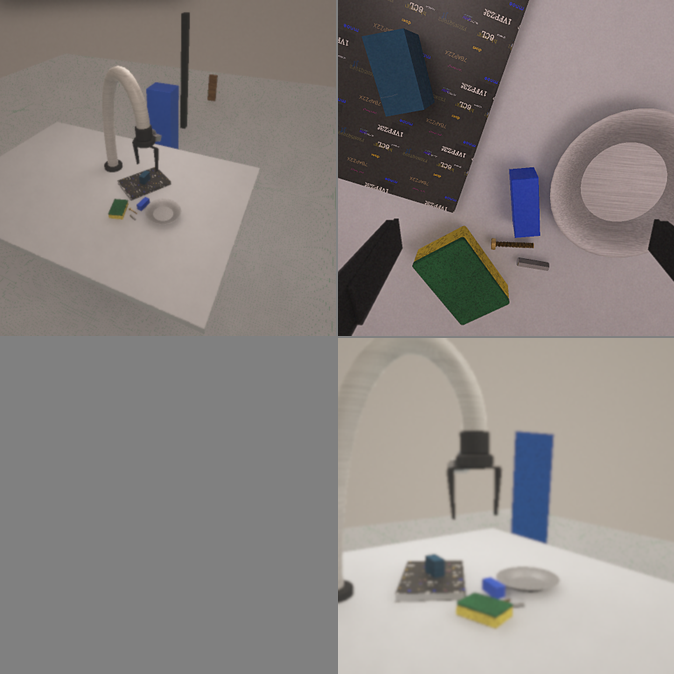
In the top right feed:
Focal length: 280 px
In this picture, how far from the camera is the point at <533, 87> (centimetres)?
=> Around 24.3 centimetres
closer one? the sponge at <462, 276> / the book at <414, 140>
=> The book
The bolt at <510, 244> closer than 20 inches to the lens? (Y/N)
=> Y
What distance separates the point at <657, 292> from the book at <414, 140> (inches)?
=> Around 12.3 inches
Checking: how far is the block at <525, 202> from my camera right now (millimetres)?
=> Around 250 millimetres
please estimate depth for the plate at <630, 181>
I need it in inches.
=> Around 10.8 inches
